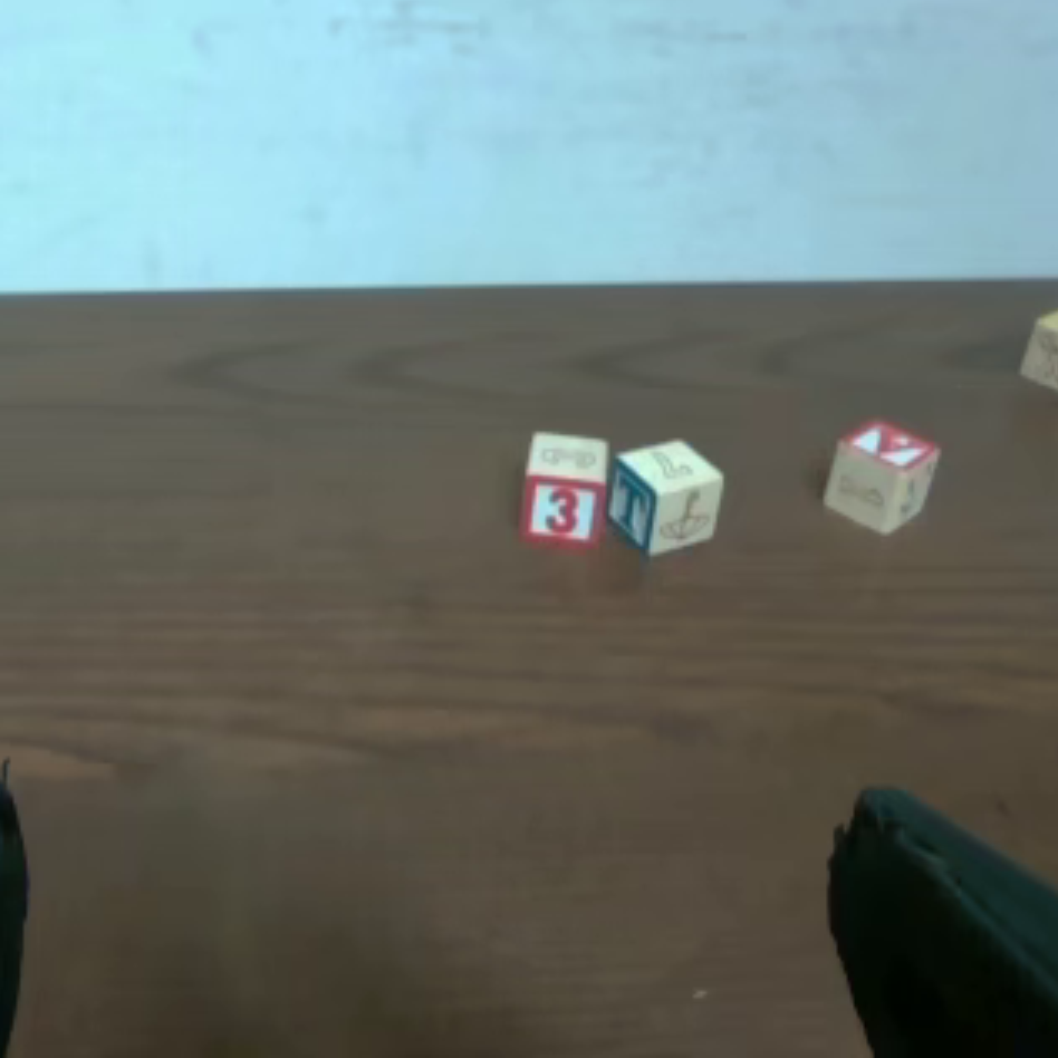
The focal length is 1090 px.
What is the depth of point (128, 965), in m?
0.262
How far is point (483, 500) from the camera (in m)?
0.438
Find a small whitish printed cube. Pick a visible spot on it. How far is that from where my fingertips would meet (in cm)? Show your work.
Where the fingertips would meet: pixel (422, 843), depth: about 9.5 cm
Small whitish printed cube: pixel (564, 483), depth: about 40.0 cm
Forward = object depth - fingertip depth = 40.0 - 9.5 = 30.5 cm
Right of the fingertips: about 4.9 cm
Down from the fingertips: about -2.4 cm
Distance = sqrt(forward^2 + right^2 + down^2) = sqrt(30.5^2 + 4.9^2 + (-2.4)^2) = 31.0 cm
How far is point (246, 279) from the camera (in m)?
0.596
